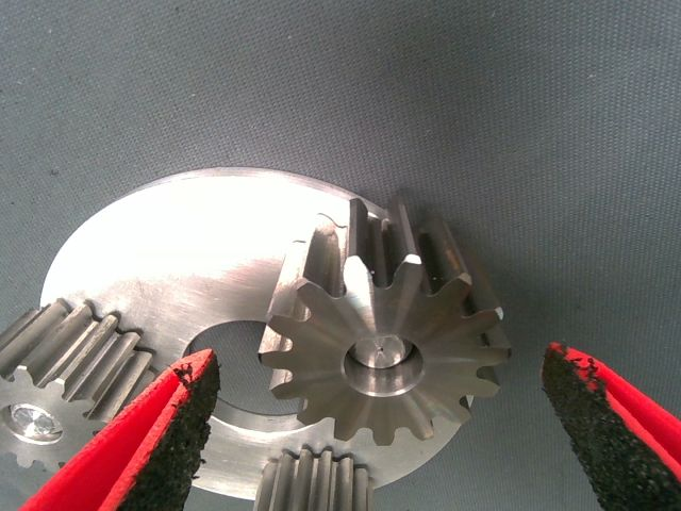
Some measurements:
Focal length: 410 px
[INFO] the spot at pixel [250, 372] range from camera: 13.8 cm.
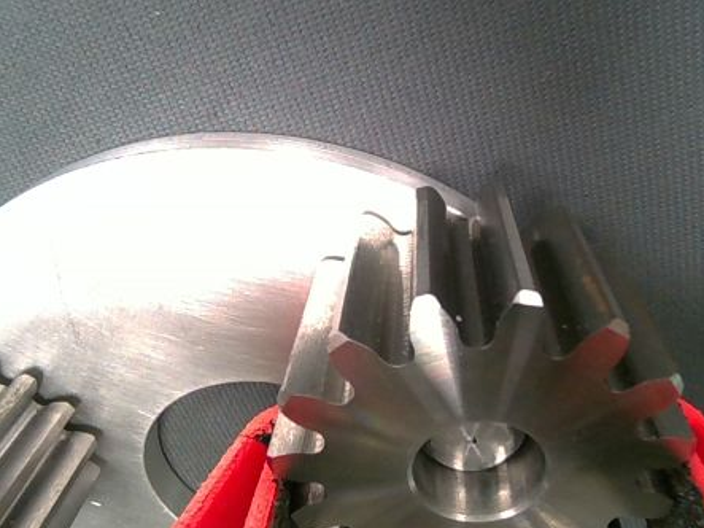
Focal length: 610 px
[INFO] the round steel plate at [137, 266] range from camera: 10.1 cm.
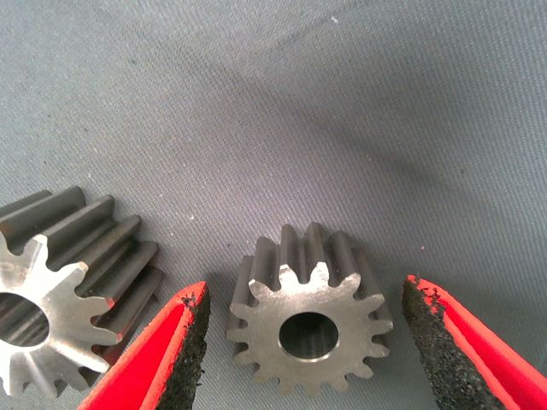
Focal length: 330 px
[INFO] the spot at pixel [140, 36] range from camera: 8.3 cm.
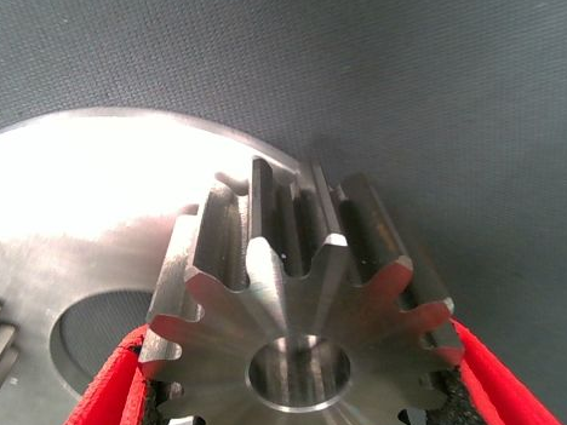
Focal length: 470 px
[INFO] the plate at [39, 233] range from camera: 10.2 cm.
